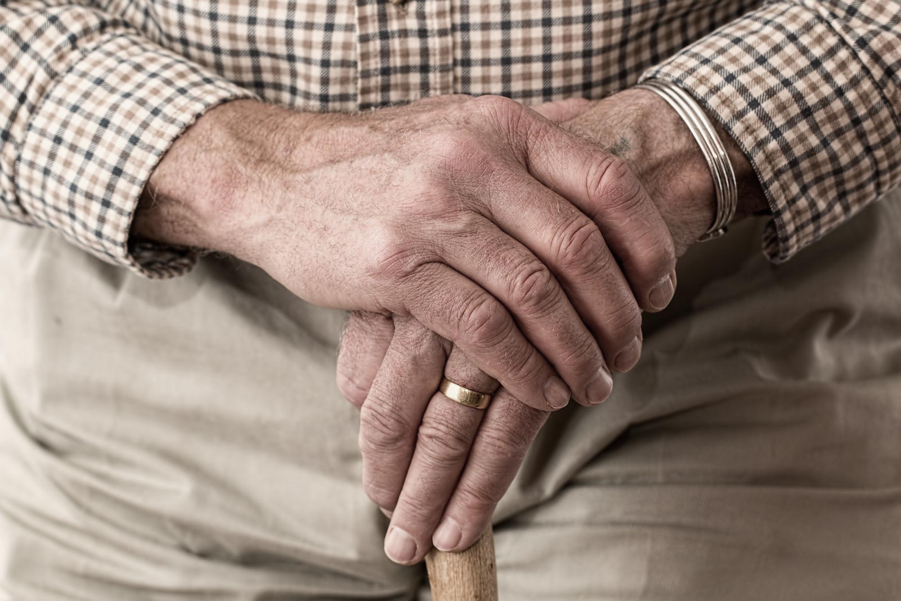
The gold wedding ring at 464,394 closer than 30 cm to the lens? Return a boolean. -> false
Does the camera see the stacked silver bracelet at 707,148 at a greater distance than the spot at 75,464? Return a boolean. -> false
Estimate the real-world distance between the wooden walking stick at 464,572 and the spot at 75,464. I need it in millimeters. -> 211 mm
